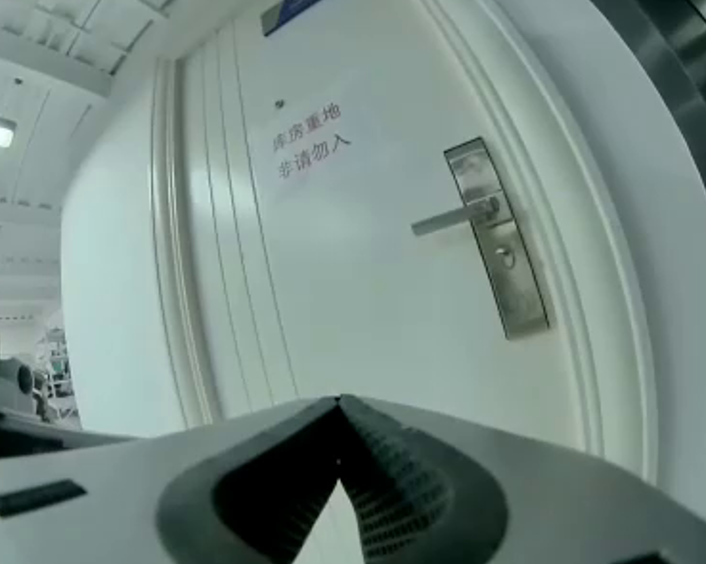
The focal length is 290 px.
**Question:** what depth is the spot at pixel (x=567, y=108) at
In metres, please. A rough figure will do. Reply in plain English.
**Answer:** From where the picture was taken, the spot at pixel (x=567, y=108) is about 0.33 metres away.

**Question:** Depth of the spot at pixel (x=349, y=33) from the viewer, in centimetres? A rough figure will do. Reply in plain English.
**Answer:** Along the camera's viewing axis, the spot at pixel (x=349, y=33) is 55 centimetres out.

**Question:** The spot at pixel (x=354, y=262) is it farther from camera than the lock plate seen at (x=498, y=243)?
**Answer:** yes

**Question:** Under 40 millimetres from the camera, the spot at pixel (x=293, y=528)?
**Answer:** no

